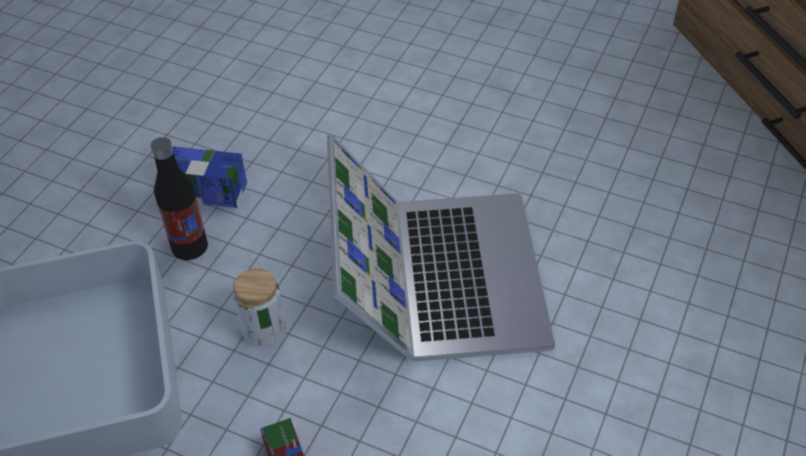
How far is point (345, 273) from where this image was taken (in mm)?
1348

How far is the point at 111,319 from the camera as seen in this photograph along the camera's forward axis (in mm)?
1500

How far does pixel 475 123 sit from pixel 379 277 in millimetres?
465

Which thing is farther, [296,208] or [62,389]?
[296,208]

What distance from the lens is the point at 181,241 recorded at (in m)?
1.54

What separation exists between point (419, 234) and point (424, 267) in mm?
71

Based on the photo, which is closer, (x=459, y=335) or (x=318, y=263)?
(x=459, y=335)

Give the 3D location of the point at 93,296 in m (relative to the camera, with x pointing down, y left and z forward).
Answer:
(0.108, 0.486, 1.530)

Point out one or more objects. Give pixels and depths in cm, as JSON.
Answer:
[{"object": "box", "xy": [214, 175], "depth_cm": 160.7}, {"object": "laptop", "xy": [435, 268], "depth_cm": 154.3}]

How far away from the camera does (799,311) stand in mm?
1489

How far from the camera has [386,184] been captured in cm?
168.4

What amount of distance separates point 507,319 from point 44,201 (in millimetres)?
820

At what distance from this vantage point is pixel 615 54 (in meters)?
1.91

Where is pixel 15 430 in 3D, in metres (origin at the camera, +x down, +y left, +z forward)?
(0.286, 0.547, 1.374)

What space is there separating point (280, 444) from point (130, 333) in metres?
0.33

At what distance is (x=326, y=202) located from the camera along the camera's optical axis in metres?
1.66

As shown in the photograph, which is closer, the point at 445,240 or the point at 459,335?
the point at 459,335

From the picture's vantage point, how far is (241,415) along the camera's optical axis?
1.39m
